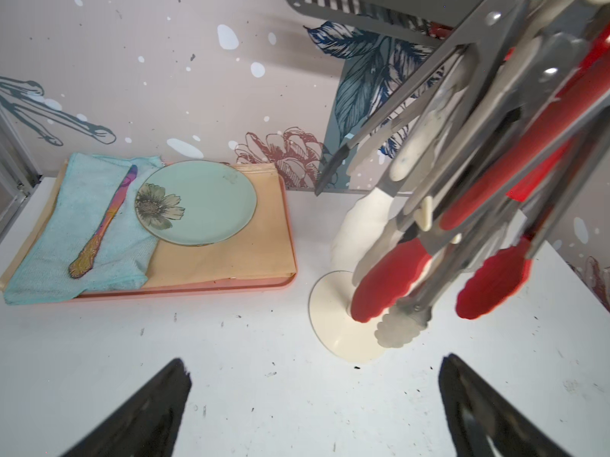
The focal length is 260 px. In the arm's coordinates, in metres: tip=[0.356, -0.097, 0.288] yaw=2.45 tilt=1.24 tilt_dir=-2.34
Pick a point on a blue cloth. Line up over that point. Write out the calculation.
Blue cloth: pixel (40, 283)
Going straight down, the gripper lands at: (251, 447)
Gap right in the image ≈ -0.287 m
Gap up in the image ≈ 0.143 m
Image right, in the arm's axes = (cos(yaw), sin(yaw)) = (cos(2.45), sin(2.45)) = (-0.770, 0.638)
Image up, in the arm's axes = (-sin(yaw), cos(yaw)) = (-0.638, -0.770)
Move = gap right * image right + gap up * image up = -0.287 * (-0.770, 0.638) + 0.143 * (-0.638, -0.770) = (0.130, -0.293) m
New position = tip + move = (0.356, -0.097) + (0.130, -0.293) = (0.486, -0.390) m
Length of the move = sqrt(0.130^2 + (-0.293)^2) = 0.321 m
Already lined up (within 0.02 m)? 0.321 >= 0.02, so no
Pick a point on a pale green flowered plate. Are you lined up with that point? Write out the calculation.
Pale green flowered plate: pixel (198, 198)
Going straight down, the gripper lands at: (251, 447)
Gap right in the image ≈ -0.150 m
Gap up in the image ≈ 0.327 m
Image right, in the arm's axes = (cos(yaw), sin(yaw)) = (cos(2.45), sin(2.45)) = (-0.770, 0.638)
Image up, in the arm's axes = (-sin(yaw), cos(yaw)) = (-0.638, -0.770)
Move = gap right * image right + gap up * image up = -0.150 * (-0.770, 0.638) + 0.327 * (-0.638, -0.770) = (-0.093, -0.347) m
New position = tip + move = (0.356, -0.097) + (-0.093, -0.347) = (0.263, -0.444) m
Length of the move = sqrt((-0.093)^2 + (-0.347)^2) = 0.359 m
Lined up (within 0.02 m)? 0.359 >= 0.02, so no
